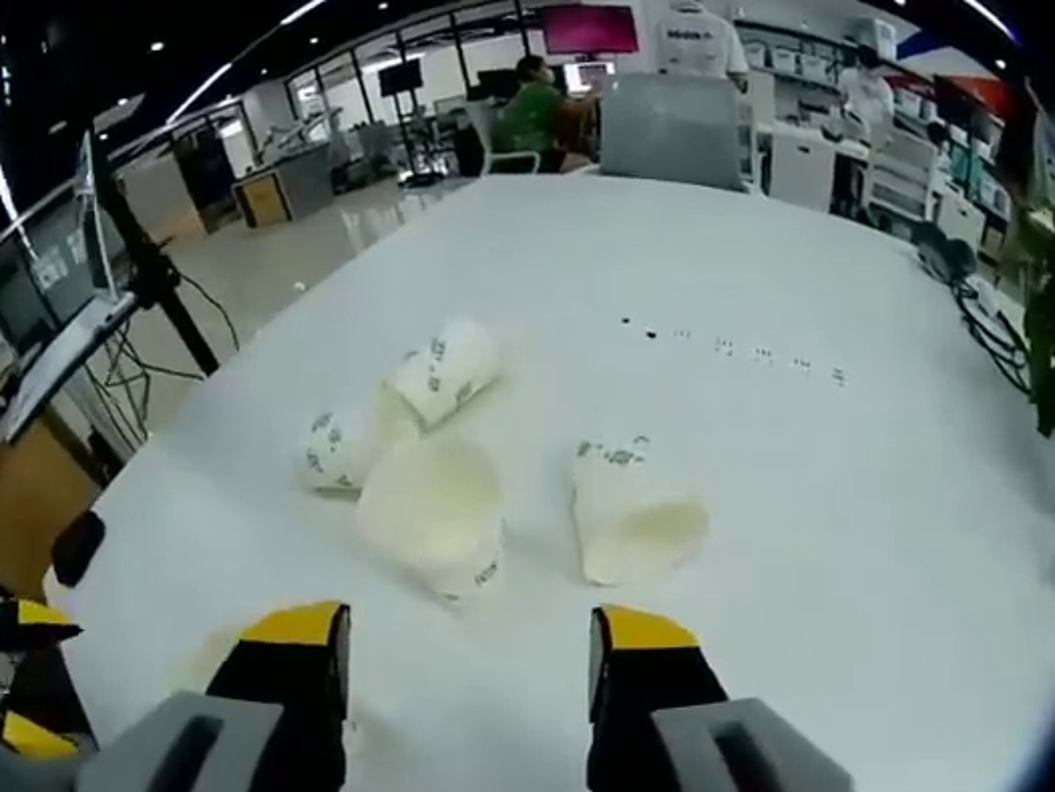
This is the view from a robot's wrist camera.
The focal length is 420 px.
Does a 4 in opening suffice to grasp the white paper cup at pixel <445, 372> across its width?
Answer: Yep.
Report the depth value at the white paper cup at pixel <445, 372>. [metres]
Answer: It's 0.315 m away.
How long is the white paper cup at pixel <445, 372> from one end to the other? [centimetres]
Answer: Roughly 8.4 cm.
